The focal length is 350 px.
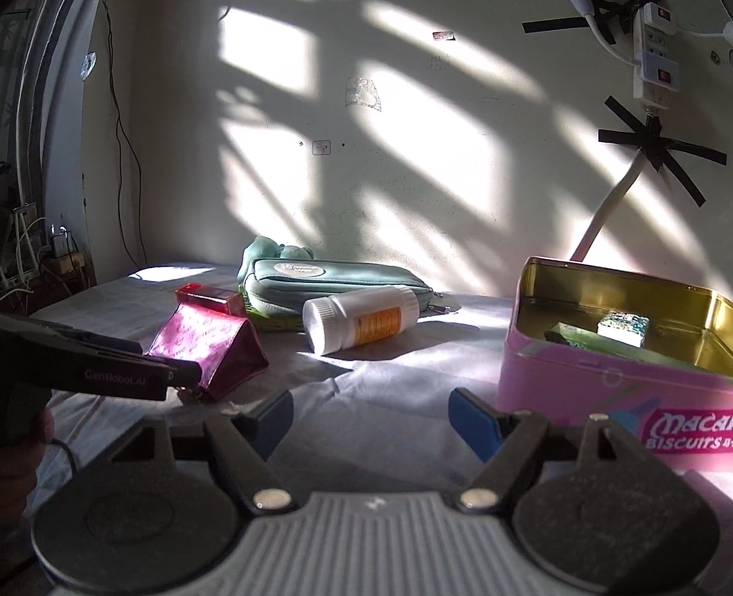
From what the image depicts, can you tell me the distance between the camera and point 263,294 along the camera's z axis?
1.119 feet

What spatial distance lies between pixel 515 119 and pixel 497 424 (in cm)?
44.9

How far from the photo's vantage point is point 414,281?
17.31 inches

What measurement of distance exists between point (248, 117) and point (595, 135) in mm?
568

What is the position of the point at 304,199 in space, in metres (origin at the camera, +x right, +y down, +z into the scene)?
(-0.103, -0.166, 0.566)

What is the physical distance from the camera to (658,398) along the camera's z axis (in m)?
0.140

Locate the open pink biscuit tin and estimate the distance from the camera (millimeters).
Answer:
(601,394), 158 millimeters

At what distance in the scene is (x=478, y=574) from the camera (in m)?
0.035

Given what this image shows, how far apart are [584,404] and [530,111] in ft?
1.319

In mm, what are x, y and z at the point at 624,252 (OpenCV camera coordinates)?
(368, -70, 397)

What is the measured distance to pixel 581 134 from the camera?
373mm

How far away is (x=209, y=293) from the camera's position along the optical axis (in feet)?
1.036

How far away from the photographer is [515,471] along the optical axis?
61 millimetres

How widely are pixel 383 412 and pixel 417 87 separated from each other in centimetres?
44.0

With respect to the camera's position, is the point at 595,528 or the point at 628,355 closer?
the point at 595,528

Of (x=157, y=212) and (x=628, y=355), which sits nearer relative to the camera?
(x=628, y=355)

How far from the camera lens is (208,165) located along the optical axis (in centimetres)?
61.7

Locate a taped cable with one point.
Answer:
[610,207]

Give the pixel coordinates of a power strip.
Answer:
(655,47)

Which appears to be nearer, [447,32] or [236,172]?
[447,32]
